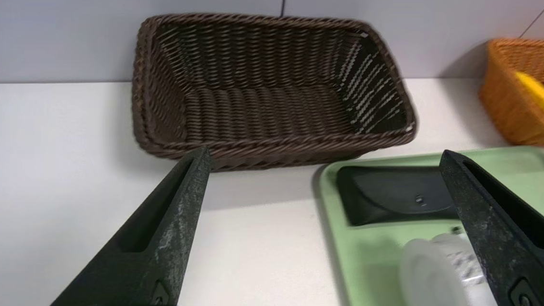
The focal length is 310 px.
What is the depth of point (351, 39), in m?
0.43
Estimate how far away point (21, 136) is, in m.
0.37
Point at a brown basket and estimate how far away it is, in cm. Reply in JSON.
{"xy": [270, 89], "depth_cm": 45.6}
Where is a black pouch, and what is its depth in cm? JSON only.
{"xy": [387, 193], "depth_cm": 36.5}
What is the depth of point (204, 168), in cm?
11.4
